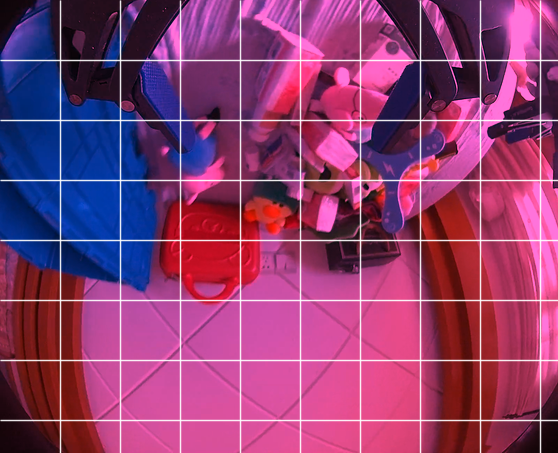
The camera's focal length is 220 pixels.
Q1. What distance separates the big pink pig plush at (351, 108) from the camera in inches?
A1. The big pink pig plush at (351, 108) sits 10.7 inches from the camera.

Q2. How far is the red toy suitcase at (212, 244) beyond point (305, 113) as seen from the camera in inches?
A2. The camera's distance to the red toy suitcase at (212, 244) is greater than its distance to point (305, 113) by 6.8 inches.

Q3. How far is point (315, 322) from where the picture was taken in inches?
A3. The camera's distance to point (315, 322) comes out to 26.9 inches.

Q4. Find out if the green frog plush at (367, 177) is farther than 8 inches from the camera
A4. yes

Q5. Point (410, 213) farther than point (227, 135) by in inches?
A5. Point (410, 213) sits deeper in the scene than point (227, 135), by 15.3 inches.

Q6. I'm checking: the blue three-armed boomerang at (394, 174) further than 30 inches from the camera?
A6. no

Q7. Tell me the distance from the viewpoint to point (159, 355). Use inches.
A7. The estimated depth of point (159, 355) from the camera is 20.6 inches.

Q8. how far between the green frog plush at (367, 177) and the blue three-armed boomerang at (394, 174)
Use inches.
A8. Measured in 3D, the distance from the green frog plush at (367, 177) to the blue three-armed boomerang at (394, 174) is 2.5 inches.

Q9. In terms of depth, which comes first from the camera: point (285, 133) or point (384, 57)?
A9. Of point (285, 133) and point (384, 57), nearest the camera position is point (384, 57).

